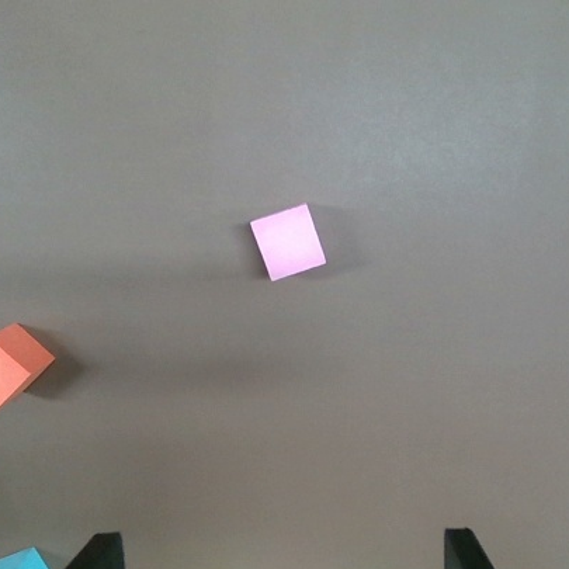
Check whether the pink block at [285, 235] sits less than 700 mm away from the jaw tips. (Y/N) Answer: Y
